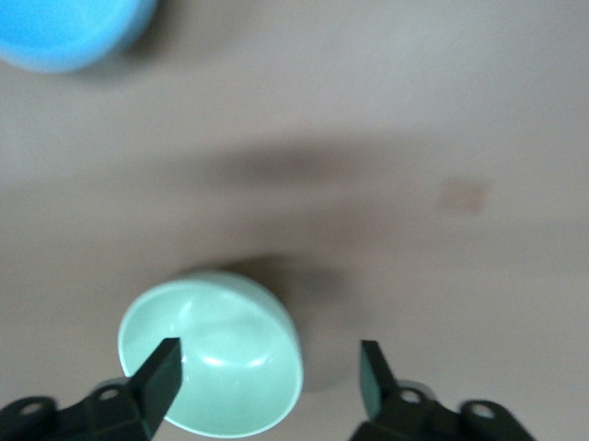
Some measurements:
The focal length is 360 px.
- Need depth of the spot at pixel (x=428, y=255) from the camera. [centimetres] Number only.
= 25.5
- How far from the camera would you say the spot at pixel (x=482, y=116) is? [centimetres] Number only.
= 22.1
- For the spot at pixel (x=83, y=258) and the spot at pixel (x=46, y=109), how much farther from the camera is the first? [centimetres] Number only.
= 3.9
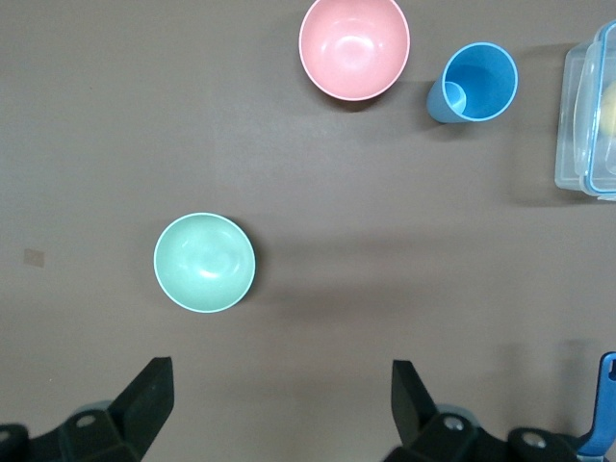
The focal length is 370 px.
- Need depth of the spot at pixel (x=143, y=42) from the camera. [centimetres] Number only.
= 50.5
- How far from the camera would you say the spot at pixel (x=201, y=109) is? [centimetres] Number only.
= 51.6
